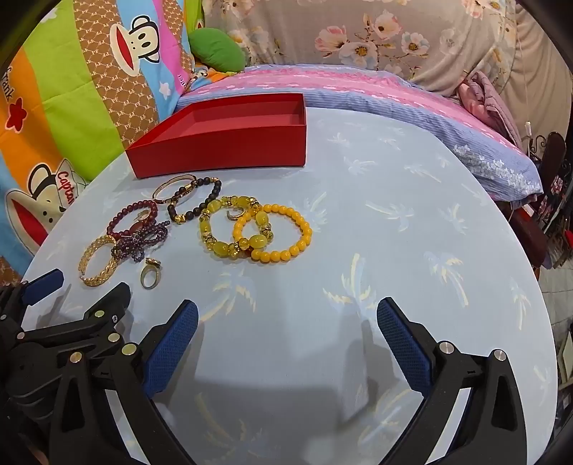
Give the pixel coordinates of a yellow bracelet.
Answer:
[222, 247]

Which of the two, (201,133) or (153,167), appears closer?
(201,133)

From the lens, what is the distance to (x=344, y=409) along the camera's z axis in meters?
0.093

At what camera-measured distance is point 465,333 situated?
111 mm

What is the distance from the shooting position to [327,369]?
11.0 centimetres

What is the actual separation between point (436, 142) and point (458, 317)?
38.1 centimetres

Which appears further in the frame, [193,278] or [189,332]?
[193,278]

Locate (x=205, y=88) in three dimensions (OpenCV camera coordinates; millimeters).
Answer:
(-289, -534, 603)

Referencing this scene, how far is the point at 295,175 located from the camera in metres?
0.240

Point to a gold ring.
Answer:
[153, 264]

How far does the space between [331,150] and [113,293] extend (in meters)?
0.294

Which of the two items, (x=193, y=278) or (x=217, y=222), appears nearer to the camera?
(x=193, y=278)

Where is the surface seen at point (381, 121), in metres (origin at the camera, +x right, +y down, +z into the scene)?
(0.203, -0.259, 0.400)

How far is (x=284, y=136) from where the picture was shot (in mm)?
219

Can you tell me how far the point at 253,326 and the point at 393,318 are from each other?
82 mm

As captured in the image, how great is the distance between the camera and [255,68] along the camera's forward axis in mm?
940

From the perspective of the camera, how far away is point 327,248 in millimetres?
170

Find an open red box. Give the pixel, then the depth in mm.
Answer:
(222,150), 233 mm

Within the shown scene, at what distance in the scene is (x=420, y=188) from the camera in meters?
0.225

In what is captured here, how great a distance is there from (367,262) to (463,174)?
0.905 feet
